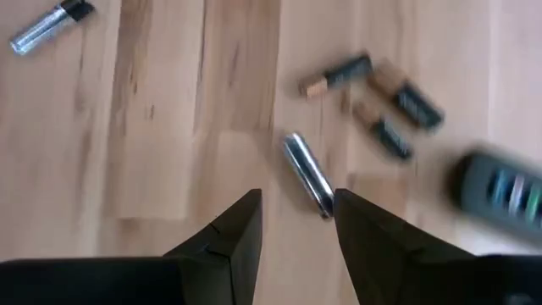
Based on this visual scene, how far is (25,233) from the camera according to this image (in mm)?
137

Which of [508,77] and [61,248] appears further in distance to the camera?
[508,77]

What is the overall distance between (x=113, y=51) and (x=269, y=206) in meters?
0.120

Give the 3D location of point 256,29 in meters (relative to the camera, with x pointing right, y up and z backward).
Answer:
(-0.011, 0.072, -0.159)

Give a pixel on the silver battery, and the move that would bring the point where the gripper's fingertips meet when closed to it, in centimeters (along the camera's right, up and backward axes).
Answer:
[306, 174], offset (0.7, 0.6, -4.2)

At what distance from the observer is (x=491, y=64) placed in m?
0.176

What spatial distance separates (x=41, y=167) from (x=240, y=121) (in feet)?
0.345

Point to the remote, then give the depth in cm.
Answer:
(500,191), 14.7 cm

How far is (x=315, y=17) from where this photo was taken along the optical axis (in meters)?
0.164

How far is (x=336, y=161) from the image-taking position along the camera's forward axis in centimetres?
15.9

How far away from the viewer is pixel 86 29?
147 mm

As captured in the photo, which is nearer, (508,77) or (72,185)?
(72,185)

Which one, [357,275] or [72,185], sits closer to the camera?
[357,275]

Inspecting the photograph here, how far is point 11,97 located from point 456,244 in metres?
0.260

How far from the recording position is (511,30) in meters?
0.179

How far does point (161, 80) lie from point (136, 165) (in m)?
0.048

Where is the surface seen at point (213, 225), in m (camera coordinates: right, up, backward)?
(-0.016, -0.019, -0.072)

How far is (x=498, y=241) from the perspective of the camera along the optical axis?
0.549 feet

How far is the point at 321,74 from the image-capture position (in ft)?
0.529
